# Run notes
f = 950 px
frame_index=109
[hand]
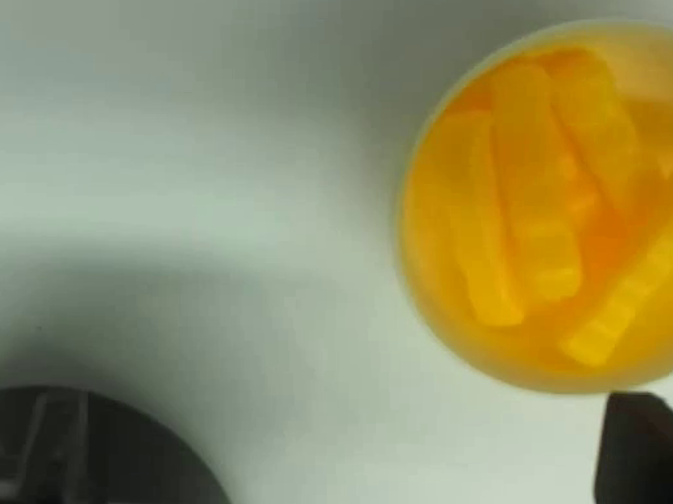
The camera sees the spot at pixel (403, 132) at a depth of two hundred forty-three millimetres.
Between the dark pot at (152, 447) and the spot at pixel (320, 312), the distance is fifty-six millimetres.
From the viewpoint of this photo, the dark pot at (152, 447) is two hundred forty millimetres away.
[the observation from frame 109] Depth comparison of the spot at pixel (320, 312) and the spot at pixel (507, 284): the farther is the spot at pixel (320, 312).
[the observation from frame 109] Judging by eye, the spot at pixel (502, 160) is two hundred thirteen millimetres from the camera.
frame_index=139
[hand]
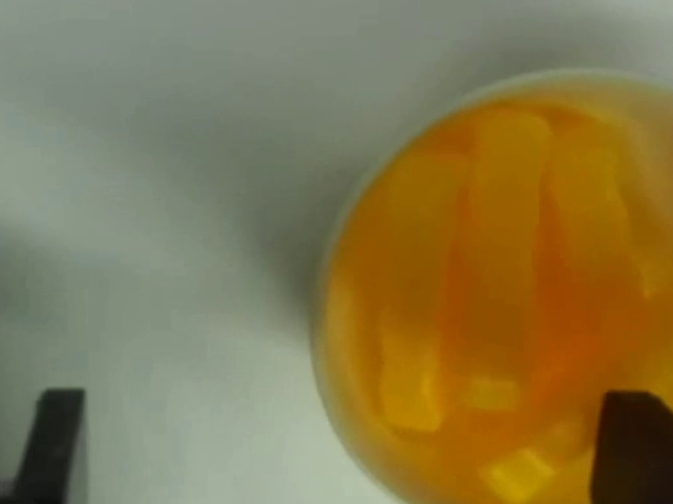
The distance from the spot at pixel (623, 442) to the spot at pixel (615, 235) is thirty-four millimetres.
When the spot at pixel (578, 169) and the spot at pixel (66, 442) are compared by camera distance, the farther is the spot at pixel (578, 169).
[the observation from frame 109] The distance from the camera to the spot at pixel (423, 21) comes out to two hundred thirty-eight millimetres.
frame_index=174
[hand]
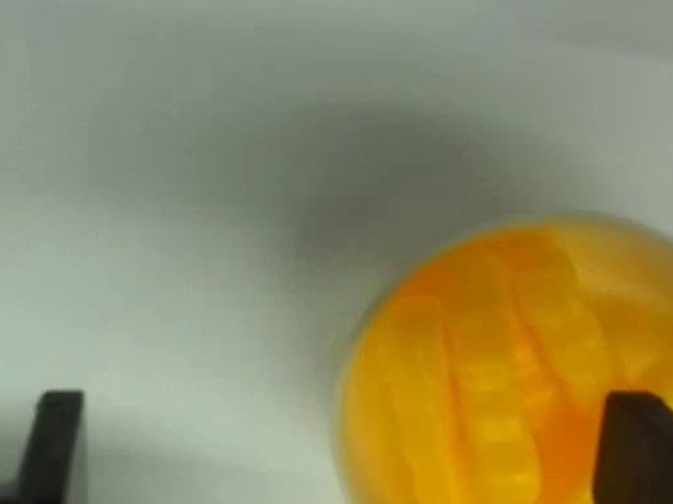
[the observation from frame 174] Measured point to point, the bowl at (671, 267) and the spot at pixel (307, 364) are seventy-six millimetres apart.
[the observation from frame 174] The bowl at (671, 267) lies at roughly one hundred ninety millimetres from the camera.
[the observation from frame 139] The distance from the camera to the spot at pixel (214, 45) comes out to one hundred eighty-two millimetres.
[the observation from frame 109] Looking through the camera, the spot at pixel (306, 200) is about two hundred forty-five millimetres away.
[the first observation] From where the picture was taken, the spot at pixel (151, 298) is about two hundred forty-eight millimetres away.
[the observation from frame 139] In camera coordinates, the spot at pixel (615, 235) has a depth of one hundred sixty-eight millimetres.
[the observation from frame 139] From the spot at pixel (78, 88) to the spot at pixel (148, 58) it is fifteen millimetres.
